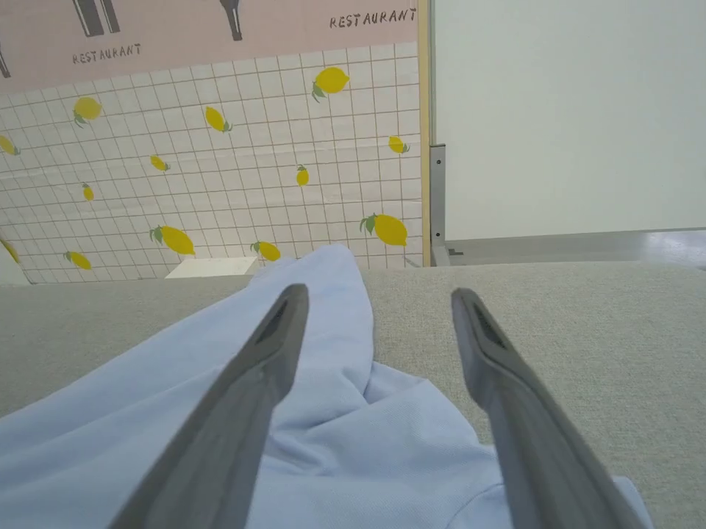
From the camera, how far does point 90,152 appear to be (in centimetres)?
91.8

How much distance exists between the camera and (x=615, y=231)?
1.013 meters

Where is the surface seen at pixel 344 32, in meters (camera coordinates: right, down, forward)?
(-0.017, -0.471, 0.724)

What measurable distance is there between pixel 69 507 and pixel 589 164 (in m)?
1.154

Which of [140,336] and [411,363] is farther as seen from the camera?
[140,336]

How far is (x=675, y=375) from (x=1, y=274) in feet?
5.435

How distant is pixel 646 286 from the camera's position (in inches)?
14.13

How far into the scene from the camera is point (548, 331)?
303mm

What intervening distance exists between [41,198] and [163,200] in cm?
37.0

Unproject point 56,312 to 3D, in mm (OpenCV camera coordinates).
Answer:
(-343, 56, 420)

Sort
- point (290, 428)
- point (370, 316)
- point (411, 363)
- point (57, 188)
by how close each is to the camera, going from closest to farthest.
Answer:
1. point (290, 428)
2. point (411, 363)
3. point (370, 316)
4. point (57, 188)

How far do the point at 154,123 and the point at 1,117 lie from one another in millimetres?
420

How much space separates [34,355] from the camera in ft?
1.121

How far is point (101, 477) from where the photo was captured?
21.4cm

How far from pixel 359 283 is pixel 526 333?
0.168m

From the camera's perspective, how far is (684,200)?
0.948m

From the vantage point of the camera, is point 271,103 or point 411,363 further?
point 271,103

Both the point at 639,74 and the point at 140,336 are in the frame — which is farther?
the point at 639,74

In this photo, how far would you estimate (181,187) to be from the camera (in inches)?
36.86

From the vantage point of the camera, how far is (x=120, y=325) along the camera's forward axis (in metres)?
0.373

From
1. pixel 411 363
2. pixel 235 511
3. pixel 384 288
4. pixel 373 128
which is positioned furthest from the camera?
pixel 373 128

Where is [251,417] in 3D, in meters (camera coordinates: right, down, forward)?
(-0.020, 0.031, 0.072)

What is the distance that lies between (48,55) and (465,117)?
998mm
